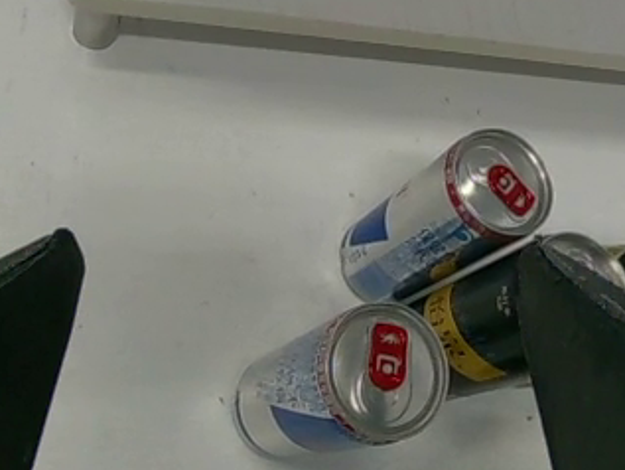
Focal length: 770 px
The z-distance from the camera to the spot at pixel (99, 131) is 42.2 cm.
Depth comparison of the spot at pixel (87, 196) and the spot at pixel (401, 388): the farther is the spot at pixel (87, 196).
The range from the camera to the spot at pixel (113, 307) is 39.8 cm.
